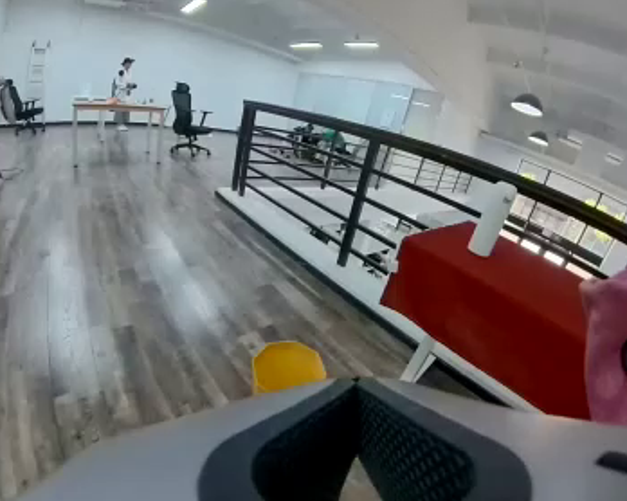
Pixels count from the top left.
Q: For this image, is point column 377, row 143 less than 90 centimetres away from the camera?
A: No.
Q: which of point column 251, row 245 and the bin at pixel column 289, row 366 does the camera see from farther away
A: Point column 251, row 245.
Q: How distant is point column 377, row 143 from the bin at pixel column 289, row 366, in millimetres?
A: 1224 millimetres.
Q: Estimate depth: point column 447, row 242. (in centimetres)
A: 68.6 centimetres.
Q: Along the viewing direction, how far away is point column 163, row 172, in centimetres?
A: 316.4 centimetres.
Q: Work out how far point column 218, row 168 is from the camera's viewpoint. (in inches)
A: 150.3 inches.
